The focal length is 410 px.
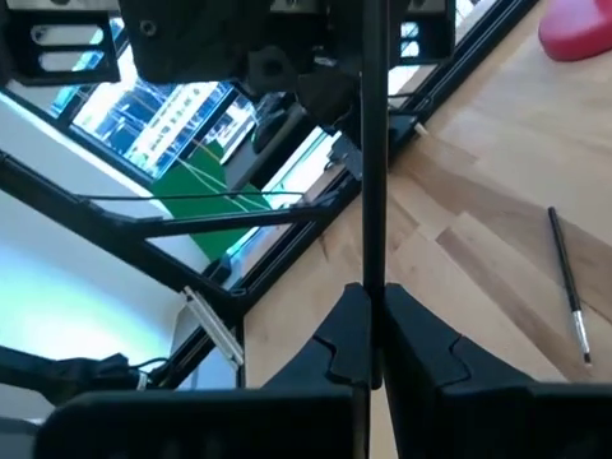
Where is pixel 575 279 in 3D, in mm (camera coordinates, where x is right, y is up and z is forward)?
(195, -36, 282)

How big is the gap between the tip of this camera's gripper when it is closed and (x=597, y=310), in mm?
232

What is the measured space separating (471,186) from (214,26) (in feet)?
1.175

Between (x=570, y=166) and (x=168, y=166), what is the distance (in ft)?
9.698

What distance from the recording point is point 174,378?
28.43 inches

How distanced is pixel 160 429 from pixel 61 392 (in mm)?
734

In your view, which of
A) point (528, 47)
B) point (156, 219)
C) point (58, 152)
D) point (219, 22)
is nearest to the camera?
point (219, 22)

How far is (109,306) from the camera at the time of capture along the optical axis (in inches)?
116.55

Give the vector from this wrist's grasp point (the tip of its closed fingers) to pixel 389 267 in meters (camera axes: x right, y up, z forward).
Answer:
(0.076, -0.024, 0.357)

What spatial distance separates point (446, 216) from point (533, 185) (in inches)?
3.79

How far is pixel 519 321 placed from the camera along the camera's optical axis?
0.976 feet

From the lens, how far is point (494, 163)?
0.428 meters

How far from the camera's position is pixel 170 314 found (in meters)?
3.156

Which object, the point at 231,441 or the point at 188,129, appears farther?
the point at 188,129

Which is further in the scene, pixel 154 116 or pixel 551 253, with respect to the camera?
pixel 154 116

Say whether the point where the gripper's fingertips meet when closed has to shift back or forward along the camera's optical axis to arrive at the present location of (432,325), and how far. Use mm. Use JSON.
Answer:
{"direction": "back", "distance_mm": 29}

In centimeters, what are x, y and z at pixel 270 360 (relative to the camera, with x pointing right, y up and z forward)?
(-4.4, -17.1, 54.4)

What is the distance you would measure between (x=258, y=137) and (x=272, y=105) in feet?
0.321

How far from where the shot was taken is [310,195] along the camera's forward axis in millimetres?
783

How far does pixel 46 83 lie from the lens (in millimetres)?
152

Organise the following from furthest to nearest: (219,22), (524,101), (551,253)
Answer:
1. (524,101)
2. (551,253)
3. (219,22)

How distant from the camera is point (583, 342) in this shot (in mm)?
252

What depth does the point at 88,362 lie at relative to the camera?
0.659 metres

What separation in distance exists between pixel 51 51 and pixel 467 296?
1.079ft

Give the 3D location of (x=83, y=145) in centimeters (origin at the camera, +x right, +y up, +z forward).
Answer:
(-152.0, 57.4, 295.5)

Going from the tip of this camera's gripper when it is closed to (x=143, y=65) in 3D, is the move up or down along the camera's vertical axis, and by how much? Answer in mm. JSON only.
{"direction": "up", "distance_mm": 73}
